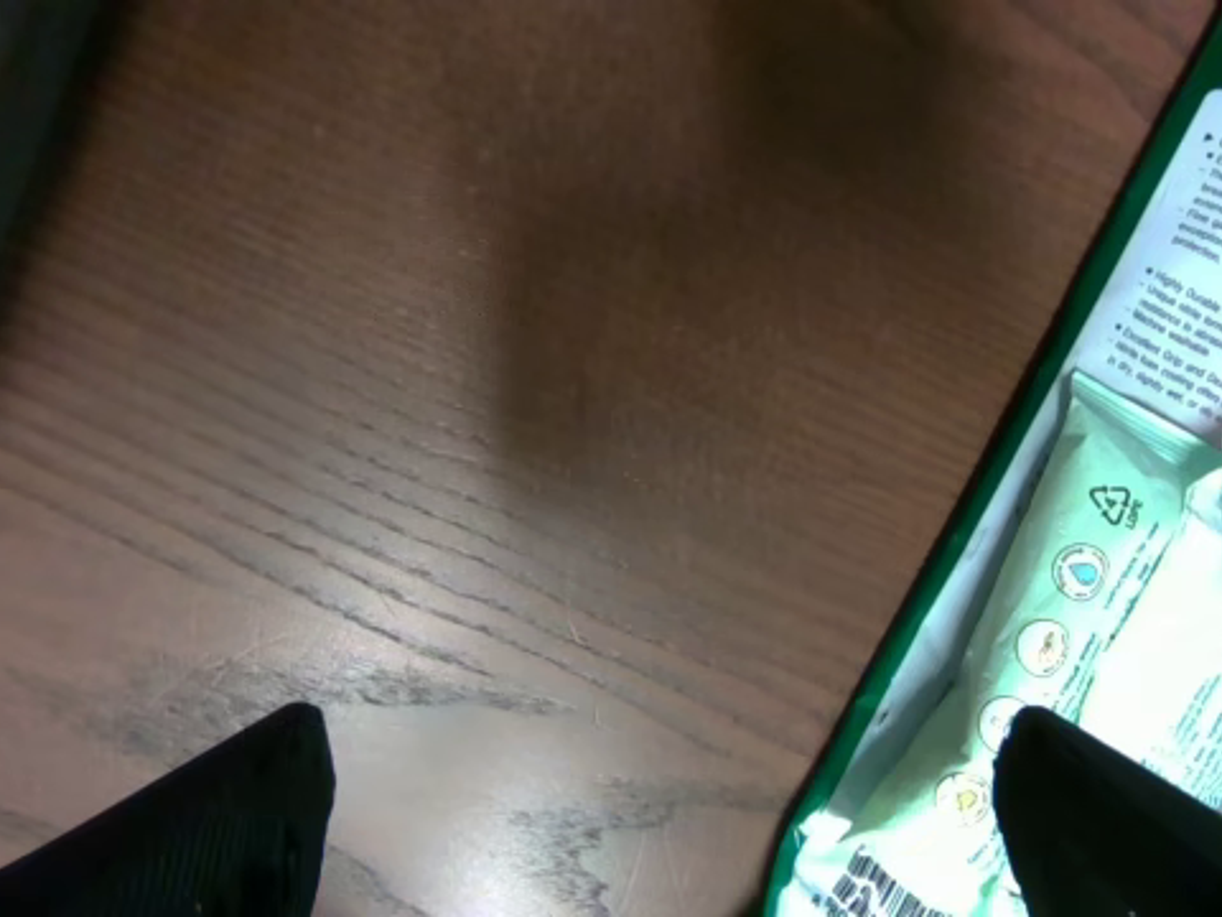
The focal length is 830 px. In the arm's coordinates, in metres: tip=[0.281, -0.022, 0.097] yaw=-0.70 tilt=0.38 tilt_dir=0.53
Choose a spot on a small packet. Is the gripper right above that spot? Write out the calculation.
Small packet: at (1169, 582)
Going straight down, the gripper lands at: (595, 553)
Gap right in the image ≈ 0.128 m
Gap up in the image ≈ -0.001 m
Image right, in the arm's axes = (cos(yaw), sin(yaw)) = (cos(-0.70), sin(-0.70)) = (0.765, -0.644)
Image up, in the arm's axes = (-sin(yaw), cos(yaw)) = (0.644, 0.765)
Move = gap right · image right + gap up · image up = 0.128 · (0.765, -0.644) + (-0.001) · (0.644, 0.765) = (0.097, -0.083) m
Goal = tip + move = (0.281, -0.022) + (0.097, -0.083) = (0.378, -0.105) m
Length of the move = √(0.097² + (-0.083)²) = 0.128 m
Lined up (within 0.02 m)? 0.128 ≥ 0.02, so no
